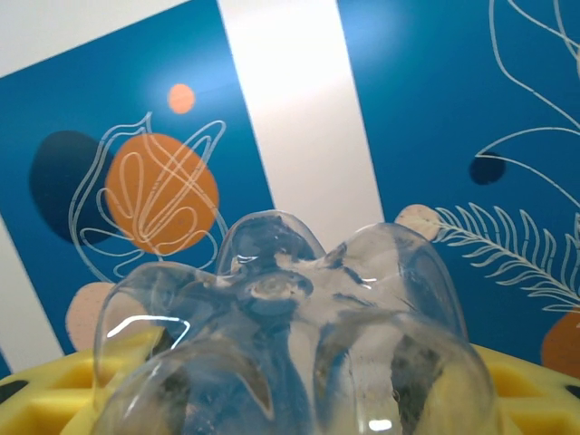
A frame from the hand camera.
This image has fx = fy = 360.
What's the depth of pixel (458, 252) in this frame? It's about 40.8 cm away.
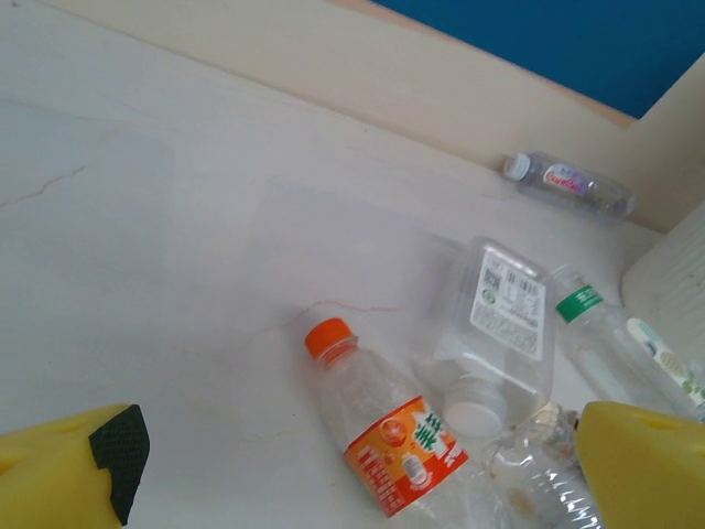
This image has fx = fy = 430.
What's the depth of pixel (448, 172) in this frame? It's about 53.1 cm away.
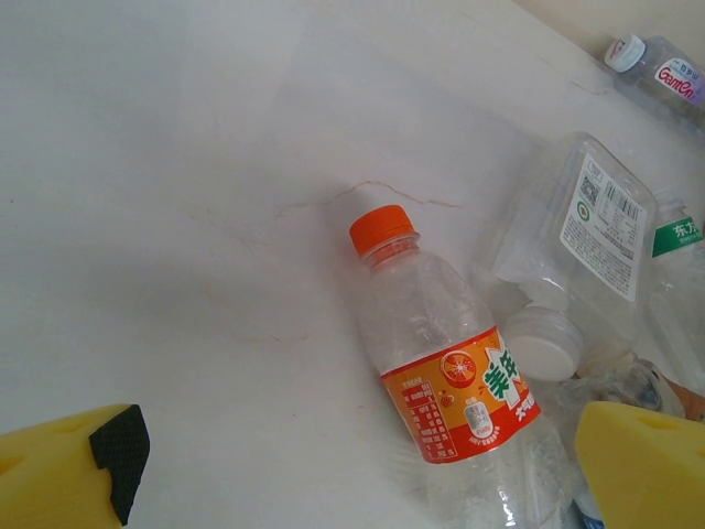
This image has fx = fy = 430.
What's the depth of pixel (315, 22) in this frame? It's about 28.9 cm away.
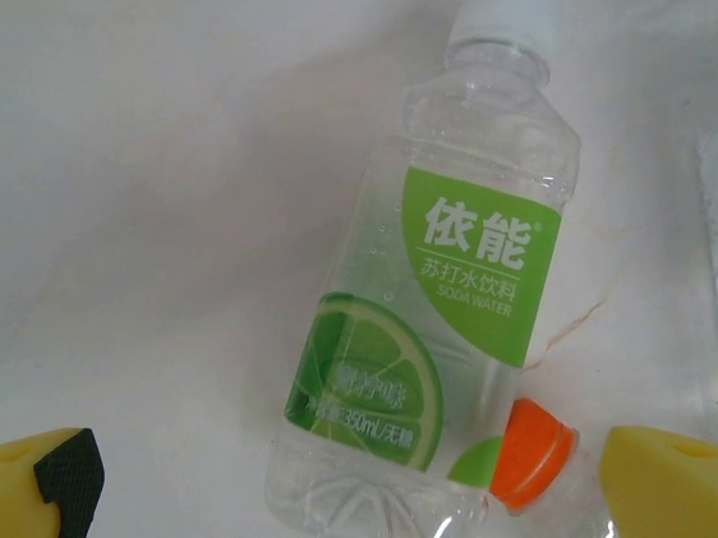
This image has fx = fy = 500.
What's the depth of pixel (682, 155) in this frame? It's about 18.4 cm away.
